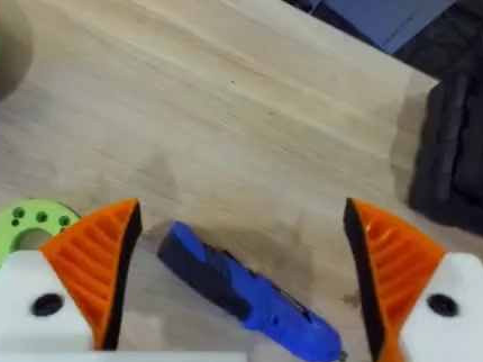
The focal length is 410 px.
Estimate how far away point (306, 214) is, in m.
0.445
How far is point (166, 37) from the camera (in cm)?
43.7
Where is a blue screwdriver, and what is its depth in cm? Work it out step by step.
Pixel: (270, 313)
Edges: (166, 237), (335, 360)
Size in pixels = √((335 − 166)² + (360 − 237)²) = 209 px
Physical size ≈ 19.9 cm
Distance from the camera = focal length × physical size ÷ size in pixels = 410 × 19.9 ÷ 209 = 39.0 cm
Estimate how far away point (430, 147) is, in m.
0.463
